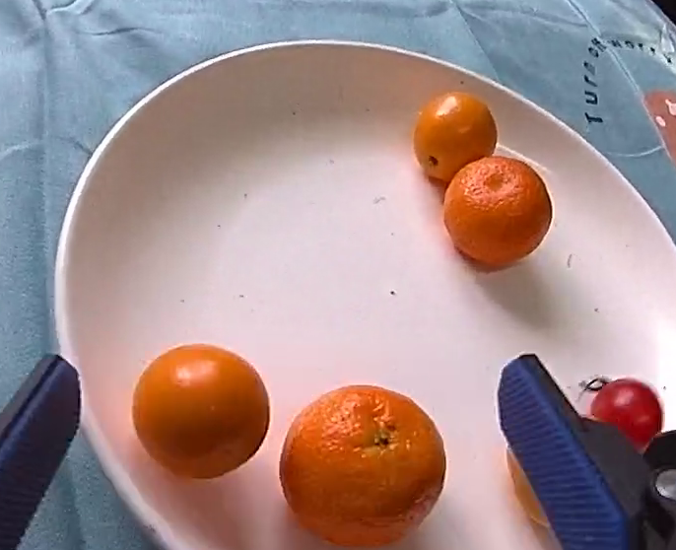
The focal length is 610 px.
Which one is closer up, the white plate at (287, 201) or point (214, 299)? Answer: point (214, 299)
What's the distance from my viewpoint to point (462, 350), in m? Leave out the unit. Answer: 0.22
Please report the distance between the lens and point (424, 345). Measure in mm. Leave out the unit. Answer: 221
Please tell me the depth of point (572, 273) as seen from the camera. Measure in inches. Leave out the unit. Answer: 10
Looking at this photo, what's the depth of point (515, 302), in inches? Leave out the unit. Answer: 10
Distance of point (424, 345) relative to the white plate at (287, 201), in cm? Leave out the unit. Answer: 8
